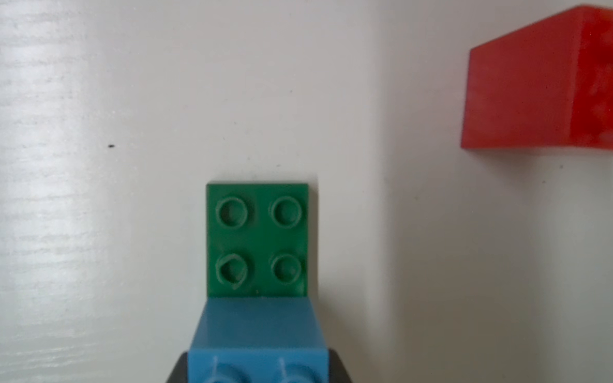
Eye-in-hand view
Query: Range to the surface at column 486, row 75?
[1] 0.115 m
[2] 0.358 m
[3] 0.065 m
[4] 0.203 m
Result: 1
Query: Of the two, the surface at column 143, row 363 and the surface at column 492, row 374, which one is farther back?
[1] the surface at column 492, row 374
[2] the surface at column 143, row 363
Result: 1
Query: Check: the surface at column 145, row 293 nearer than 0.2 m to camera?
[1] Yes
[2] No
Result: 1
Query: How far is the surface at column 405, row 116 from me, looking through this camera?
[1] 0.122 m
[2] 0.077 m
[3] 0.303 m
[4] 0.192 m
Result: 1
Query: Camera-to-surface at column 437, row 95 range?
[1] 0.071 m
[2] 0.124 m
Result: 2
Query: 0.07 m: is the surface at column 446, row 18 farther than that from the camera?
[1] No
[2] Yes
Result: 2
Query: If you measured straight from the surface at column 437, row 95 to the surface at column 143, row 363 with a ruler, what would you get?
[1] 0.127 m
[2] 0.062 m
Result: 1
